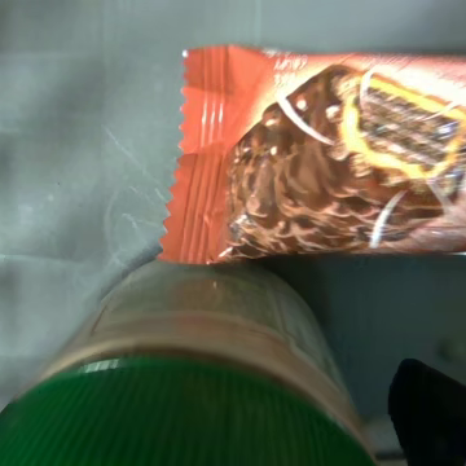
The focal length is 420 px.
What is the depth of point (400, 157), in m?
0.086
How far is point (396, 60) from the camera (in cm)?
8.5
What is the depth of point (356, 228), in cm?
8.7
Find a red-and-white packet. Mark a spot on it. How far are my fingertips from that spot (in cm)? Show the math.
Where the fingertips would meet: pixel (182, 382), depth ≈ 9.5 cm
Red-and-white packet: pixel (360, 153), depth ≈ 8.7 cm
Ahead = object depth − fingertip depth = 8.7 − 9.5 = -0.8 cm
Right of the fingertips ≈ 3.7 cm
Down from the fingertips ≈ -5.0 cm
Distance = √(ahead² + right² + down²) = √((-0.8)² + 3.7² + (-5.0)²) = 6.3 cm
